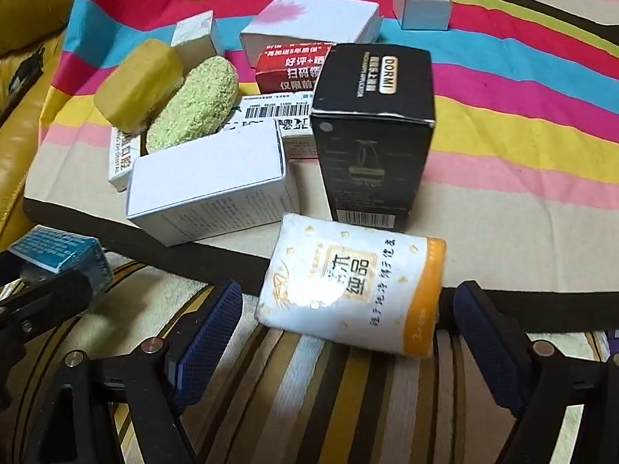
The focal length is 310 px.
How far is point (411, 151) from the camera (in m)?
0.10
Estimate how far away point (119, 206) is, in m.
0.17
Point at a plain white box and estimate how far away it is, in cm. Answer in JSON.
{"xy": [211, 191], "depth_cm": 12.6}
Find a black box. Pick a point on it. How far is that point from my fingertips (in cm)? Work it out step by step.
Where the fingertips would meet: pixel (348, 284), depth ≈ 12.9 cm
Black box: pixel (375, 131), depth ≈ 9.1 cm
Forward = object depth - fingertip depth = 9.1 - 12.9 = -3.8 cm
Right of the fingertips ≈ 0.8 cm
Down from the fingertips ≈ -5.6 cm
Total distance = √(forward² + right² + down²) = √((-3.8)² + 0.8² + (-5.6)²) = 6.8 cm
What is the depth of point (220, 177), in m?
0.13
